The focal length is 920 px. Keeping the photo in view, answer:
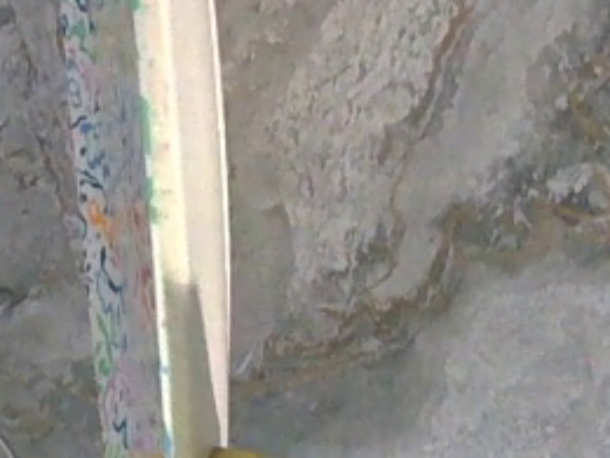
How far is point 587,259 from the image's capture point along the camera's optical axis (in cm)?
24.2

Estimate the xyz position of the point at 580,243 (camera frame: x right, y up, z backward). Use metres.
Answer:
(0.068, -0.003, -0.242)

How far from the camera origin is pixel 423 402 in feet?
0.90

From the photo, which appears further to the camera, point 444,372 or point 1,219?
point 1,219

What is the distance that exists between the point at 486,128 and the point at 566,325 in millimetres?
54

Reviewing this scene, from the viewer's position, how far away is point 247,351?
0.30m

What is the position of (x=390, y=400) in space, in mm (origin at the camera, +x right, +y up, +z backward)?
(24, -49, -278)

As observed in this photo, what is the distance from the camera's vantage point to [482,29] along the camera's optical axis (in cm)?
24.1

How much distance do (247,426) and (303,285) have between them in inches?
2.19

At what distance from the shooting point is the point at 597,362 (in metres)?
0.25

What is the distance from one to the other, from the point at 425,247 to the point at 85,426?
15.8cm

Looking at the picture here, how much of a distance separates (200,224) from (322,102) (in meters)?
0.19

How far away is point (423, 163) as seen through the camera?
257 millimetres

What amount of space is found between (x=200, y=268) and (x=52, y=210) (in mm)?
264

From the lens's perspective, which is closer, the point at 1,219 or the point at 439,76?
the point at 439,76

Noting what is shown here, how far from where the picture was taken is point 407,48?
0.25 metres

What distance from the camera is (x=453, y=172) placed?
0.831 feet

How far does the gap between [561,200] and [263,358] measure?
0.11m

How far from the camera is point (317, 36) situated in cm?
26.3

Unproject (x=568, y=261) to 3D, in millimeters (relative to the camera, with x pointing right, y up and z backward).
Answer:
(66, -8, -244)
